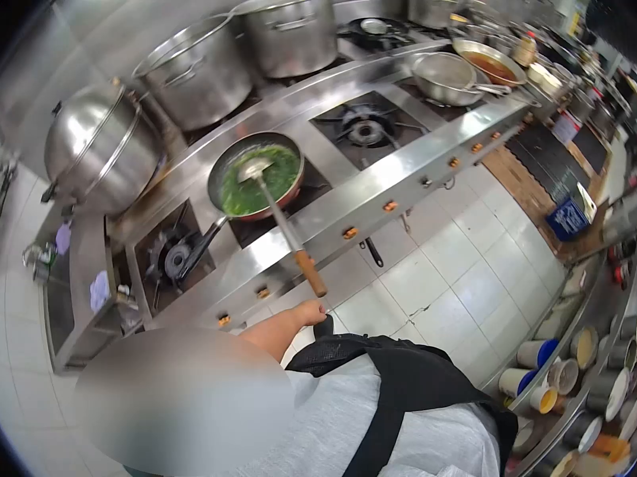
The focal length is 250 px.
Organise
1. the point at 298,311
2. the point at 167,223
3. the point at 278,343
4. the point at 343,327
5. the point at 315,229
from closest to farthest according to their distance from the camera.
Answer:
1. the point at 278,343
2. the point at 298,311
3. the point at 315,229
4. the point at 167,223
5. the point at 343,327

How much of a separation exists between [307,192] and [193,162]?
19.09 inches

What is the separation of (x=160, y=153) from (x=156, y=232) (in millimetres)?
286

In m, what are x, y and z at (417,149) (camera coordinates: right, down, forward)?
(0.308, -0.285, 0.694)

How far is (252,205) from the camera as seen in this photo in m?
0.652

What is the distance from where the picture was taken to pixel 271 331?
0.402 meters

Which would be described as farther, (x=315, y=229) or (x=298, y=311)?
(x=315, y=229)

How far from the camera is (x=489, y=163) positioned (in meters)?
1.409

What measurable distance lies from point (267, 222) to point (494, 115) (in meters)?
0.965

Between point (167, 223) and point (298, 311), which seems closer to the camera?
point (298, 311)

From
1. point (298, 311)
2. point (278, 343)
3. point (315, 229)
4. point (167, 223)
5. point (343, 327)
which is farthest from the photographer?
point (343, 327)

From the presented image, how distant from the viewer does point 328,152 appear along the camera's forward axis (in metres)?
0.716

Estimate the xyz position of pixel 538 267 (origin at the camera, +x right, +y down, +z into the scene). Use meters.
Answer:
(1.481, 0.182, 1.147)

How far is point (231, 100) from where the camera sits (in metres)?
0.719

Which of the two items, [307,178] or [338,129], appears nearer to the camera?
[307,178]

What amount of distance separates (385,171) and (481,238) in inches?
38.92

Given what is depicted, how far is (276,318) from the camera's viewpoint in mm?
449

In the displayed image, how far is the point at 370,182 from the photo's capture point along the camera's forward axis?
672mm

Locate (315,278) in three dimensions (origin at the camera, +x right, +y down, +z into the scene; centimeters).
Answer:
(-0.6, 6.6, 40.9)

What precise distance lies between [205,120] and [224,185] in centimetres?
29.3

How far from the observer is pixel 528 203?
49.53 inches

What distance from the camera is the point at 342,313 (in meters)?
1.261

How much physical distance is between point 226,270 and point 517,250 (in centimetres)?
159.9
